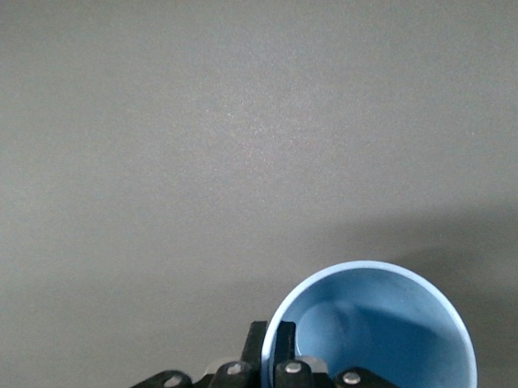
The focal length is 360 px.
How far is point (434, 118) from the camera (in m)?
0.210
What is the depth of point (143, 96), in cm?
23.8
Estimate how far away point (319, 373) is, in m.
0.108
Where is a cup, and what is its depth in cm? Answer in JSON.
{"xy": [371, 315], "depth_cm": 19.5}
